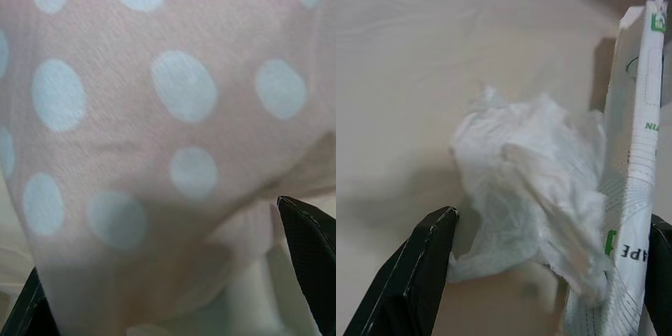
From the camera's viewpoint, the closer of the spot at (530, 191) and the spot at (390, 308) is the spot at (390, 308).
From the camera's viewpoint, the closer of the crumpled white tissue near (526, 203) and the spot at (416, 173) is the crumpled white tissue near (526, 203).
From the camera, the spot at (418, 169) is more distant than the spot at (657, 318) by 43 millimetres.
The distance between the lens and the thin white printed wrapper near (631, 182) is 85 millimetres.
